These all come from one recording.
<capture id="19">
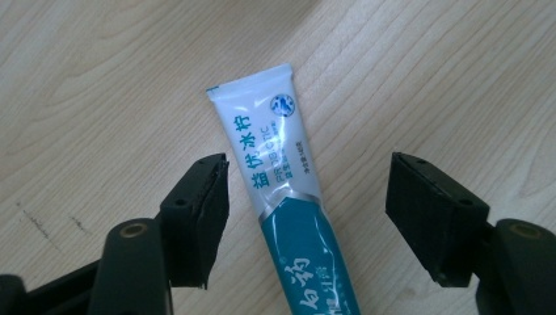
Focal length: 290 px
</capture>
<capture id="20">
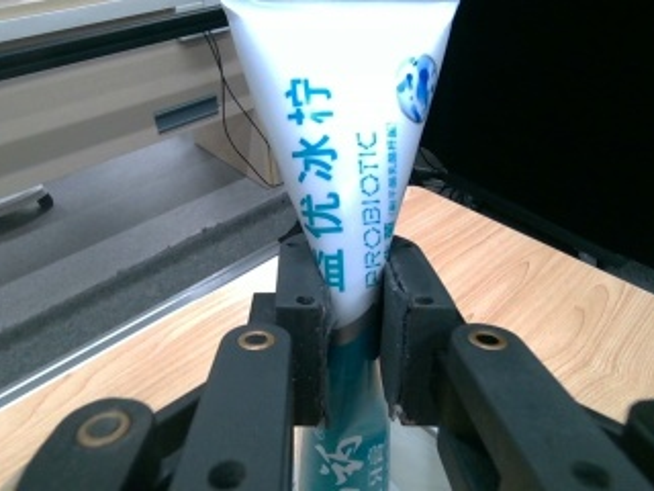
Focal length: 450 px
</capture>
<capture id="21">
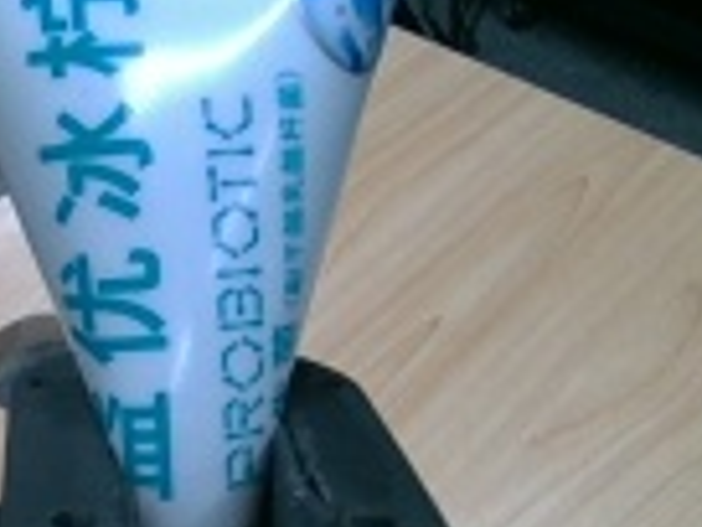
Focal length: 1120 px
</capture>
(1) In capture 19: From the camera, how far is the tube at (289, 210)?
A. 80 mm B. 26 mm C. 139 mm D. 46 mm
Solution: C
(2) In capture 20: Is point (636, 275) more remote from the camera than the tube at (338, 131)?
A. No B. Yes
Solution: B
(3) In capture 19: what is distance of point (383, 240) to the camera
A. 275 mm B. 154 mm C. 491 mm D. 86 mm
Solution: B
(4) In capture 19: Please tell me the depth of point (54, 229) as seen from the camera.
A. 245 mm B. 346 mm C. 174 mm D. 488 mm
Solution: C
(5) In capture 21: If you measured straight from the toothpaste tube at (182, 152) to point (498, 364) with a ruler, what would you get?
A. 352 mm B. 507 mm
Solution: A
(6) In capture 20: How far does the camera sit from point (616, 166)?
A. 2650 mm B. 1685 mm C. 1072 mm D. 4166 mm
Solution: C
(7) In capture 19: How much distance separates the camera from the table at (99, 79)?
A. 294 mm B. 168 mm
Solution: B
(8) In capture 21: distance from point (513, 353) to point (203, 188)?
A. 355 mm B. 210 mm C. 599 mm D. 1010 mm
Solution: A
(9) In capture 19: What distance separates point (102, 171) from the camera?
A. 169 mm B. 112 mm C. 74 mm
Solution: A
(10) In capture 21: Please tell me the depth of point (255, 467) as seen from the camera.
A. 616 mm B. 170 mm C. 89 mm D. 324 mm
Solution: C
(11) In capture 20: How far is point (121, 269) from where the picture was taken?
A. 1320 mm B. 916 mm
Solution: A
